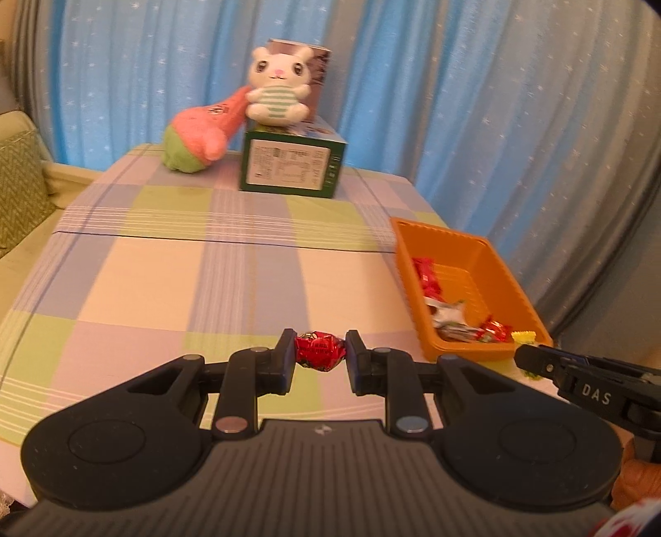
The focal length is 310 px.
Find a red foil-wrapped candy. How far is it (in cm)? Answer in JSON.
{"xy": [319, 350], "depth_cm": 13.1}
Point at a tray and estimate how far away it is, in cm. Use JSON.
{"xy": [495, 272], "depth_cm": 48.4}
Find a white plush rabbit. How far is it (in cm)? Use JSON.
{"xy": [277, 89], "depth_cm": 52.8}
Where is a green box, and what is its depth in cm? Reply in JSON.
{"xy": [291, 165], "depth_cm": 59.1}
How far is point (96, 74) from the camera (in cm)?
77.2
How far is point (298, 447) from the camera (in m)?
0.05
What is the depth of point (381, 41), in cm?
71.5
